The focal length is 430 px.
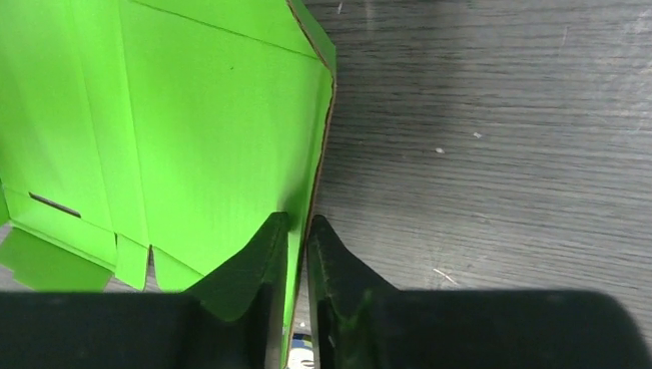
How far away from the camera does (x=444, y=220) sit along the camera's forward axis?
0.479 ft

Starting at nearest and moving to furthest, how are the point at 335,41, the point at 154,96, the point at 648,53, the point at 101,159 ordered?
the point at 648,53, the point at 335,41, the point at 154,96, the point at 101,159

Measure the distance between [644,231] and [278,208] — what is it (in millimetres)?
109

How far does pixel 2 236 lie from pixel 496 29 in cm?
30.3

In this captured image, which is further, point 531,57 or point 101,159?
point 101,159

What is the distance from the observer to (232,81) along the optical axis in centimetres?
13.3

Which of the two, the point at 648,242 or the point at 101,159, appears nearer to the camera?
the point at 648,242

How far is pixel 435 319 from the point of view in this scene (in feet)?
0.111

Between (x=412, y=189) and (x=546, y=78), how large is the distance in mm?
51

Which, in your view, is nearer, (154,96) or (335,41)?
(335,41)

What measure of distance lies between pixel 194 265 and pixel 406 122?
11.6 centimetres

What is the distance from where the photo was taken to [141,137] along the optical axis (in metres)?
0.165

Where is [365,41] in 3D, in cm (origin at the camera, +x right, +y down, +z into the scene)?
(1.1, -4.1, 12.2)

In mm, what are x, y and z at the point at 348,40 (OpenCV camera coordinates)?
(6, -41, 124)

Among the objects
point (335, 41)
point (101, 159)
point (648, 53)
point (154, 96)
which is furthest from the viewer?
point (101, 159)

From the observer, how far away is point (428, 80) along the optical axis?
123 millimetres

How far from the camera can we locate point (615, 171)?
119mm

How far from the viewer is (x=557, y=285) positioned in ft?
0.475

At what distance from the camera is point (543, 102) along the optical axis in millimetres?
116

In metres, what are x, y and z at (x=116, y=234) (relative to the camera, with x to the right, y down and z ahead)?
(-0.102, 0.024, 0.207)

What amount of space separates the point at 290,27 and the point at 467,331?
0.102 meters

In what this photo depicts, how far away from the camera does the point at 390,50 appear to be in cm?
12.1

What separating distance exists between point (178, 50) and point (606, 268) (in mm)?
149
